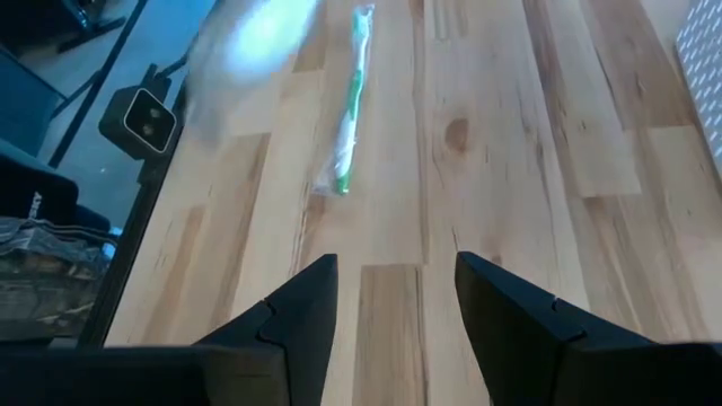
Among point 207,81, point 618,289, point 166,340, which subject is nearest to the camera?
point 618,289

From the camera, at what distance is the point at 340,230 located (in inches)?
10.03

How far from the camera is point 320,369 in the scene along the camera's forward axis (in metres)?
0.082

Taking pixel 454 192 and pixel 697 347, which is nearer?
pixel 697 347

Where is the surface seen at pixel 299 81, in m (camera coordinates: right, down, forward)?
(-0.063, -0.111, 0.335)

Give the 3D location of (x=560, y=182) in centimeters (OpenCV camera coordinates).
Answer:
(12.5, -1.3, 23.8)

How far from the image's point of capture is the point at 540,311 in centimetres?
6.8

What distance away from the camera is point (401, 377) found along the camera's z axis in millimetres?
204

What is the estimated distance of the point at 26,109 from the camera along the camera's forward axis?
5.495 ft

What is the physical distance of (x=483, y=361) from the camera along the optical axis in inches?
3.40

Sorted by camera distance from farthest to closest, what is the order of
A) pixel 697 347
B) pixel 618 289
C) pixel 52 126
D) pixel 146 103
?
pixel 52 126, pixel 146 103, pixel 618 289, pixel 697 347

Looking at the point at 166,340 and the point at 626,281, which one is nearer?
the point at 626,281

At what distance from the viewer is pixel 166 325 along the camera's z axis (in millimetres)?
248

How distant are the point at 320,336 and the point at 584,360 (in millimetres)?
51

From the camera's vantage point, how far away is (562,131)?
25.5 cm

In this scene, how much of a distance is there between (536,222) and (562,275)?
0.035 m

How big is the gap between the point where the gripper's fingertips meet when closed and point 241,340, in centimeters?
5.9

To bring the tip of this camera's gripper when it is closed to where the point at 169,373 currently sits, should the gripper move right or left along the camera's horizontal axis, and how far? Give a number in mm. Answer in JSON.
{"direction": "left", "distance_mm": 29}

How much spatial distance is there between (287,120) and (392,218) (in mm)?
135

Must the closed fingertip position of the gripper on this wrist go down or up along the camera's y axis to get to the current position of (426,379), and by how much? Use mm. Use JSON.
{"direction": "down", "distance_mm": 79}

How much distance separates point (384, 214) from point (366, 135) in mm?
72

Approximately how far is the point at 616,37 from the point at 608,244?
0.579 ft

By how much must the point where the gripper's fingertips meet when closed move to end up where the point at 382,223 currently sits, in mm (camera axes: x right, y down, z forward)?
(0, -4, 141)

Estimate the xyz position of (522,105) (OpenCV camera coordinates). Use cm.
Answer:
(11.6, -7.3, 27.2)

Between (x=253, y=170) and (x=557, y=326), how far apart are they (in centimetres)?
27.0

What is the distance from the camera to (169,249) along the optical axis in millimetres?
277

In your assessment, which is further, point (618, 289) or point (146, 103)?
point (146, 103)
